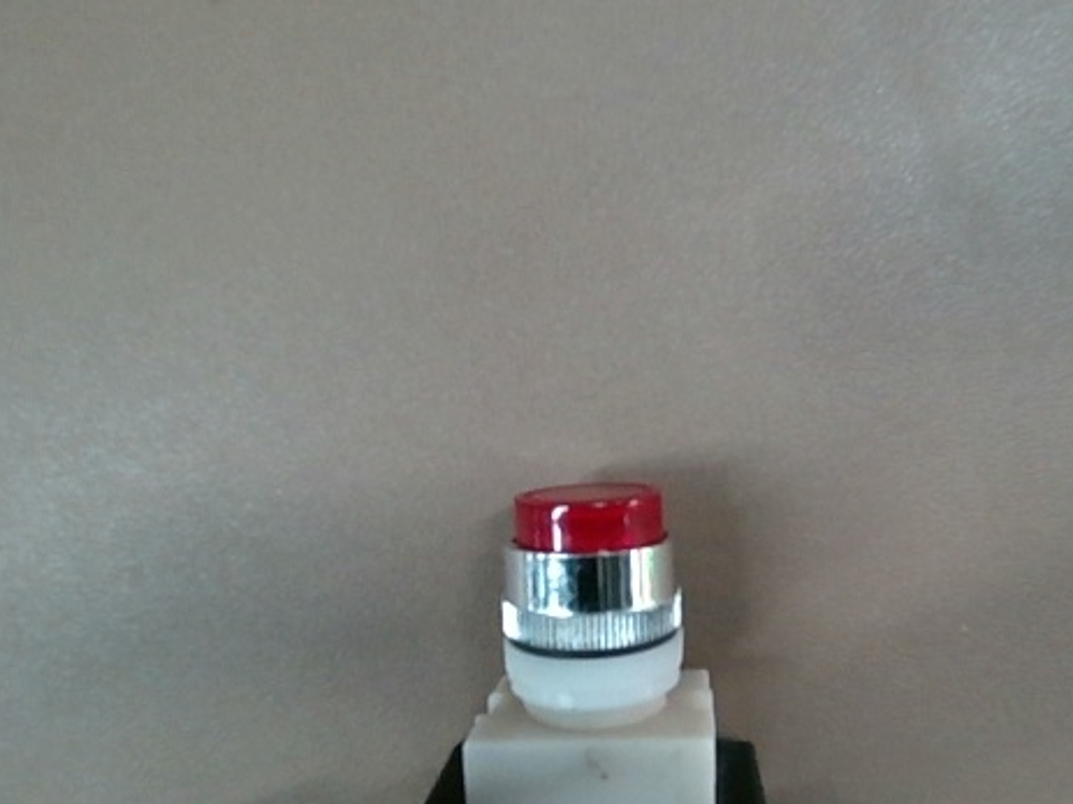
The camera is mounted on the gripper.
[request] How far does the red button seen at <578, 515> lie from the point of view of this shot?
[reply] Approximately 5.3 in.
[request] Tell me how long the red button seen at <578, 515> is, end to end.
[reply] around 0.9 in
